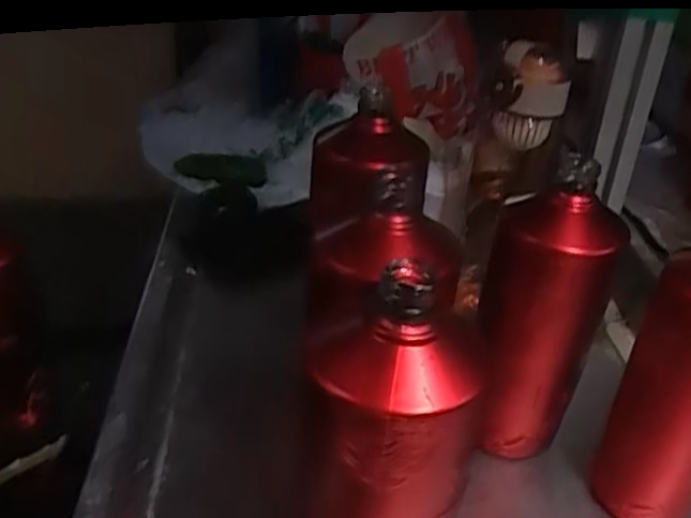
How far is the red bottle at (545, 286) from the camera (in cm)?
50.1
